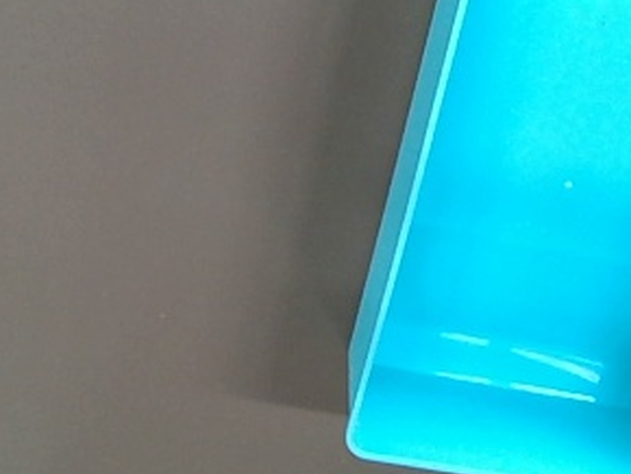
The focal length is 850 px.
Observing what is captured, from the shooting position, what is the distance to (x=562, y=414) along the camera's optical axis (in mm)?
608

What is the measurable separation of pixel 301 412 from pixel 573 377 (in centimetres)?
19.2

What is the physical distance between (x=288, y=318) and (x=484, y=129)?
182 mm

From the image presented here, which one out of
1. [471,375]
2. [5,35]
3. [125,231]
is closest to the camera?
[5,35]

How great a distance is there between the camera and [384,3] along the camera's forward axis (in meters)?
0.519

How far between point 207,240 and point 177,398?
124mm

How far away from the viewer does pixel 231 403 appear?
606 millimetres

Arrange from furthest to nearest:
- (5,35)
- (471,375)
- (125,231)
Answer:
(471,375)
(125,231)
(5,35)

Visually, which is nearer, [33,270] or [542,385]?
[33,270]

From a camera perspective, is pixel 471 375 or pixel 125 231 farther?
pixel 471 375

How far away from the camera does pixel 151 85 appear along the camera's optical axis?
526 millimetres

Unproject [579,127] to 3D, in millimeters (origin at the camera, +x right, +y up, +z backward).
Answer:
(167, 70, -553)

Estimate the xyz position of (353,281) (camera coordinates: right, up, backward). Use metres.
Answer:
(0.025, -0.030, -0.580)

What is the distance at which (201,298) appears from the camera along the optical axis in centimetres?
57.7

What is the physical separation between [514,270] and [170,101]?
0.256 metres

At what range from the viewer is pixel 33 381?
0.592 metres

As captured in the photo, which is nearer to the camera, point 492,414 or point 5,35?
point 5,35

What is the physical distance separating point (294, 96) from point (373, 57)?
0.179 feet

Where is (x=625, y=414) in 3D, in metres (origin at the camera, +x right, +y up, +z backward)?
(0.218, -0.125, -0.625)

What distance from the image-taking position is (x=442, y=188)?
1.844 feet

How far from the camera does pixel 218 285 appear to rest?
0.575 m

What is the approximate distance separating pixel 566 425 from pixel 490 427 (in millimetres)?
65

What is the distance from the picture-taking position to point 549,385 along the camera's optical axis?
0.616 metres
